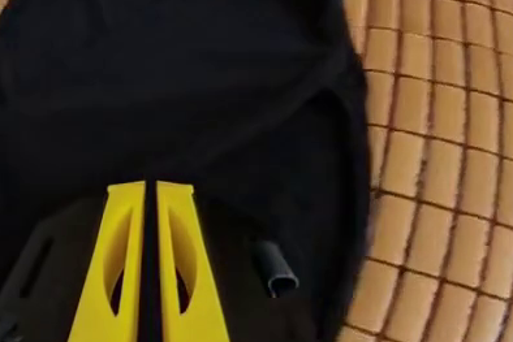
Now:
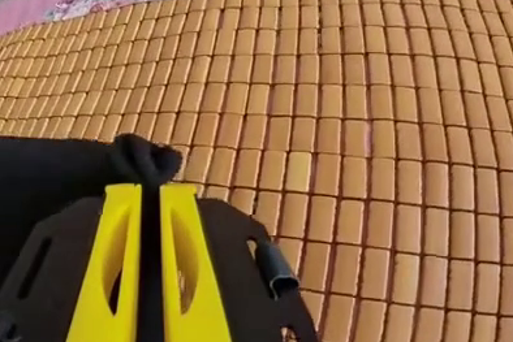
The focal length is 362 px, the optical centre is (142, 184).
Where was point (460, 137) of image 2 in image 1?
out of view
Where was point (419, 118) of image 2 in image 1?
out of view
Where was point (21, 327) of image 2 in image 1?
on the gripper
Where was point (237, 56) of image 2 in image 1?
out of view
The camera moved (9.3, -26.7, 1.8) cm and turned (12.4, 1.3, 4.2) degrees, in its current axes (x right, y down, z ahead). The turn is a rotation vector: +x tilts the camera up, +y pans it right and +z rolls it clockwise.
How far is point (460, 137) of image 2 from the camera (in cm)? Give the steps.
In image 1: out of view, so can't triangulate
Estimated depth ≈ 20.5 cm
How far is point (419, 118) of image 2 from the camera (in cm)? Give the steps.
In image 1: out of view, so can't triangulate
Estimated depth ≈ 22.5 cm
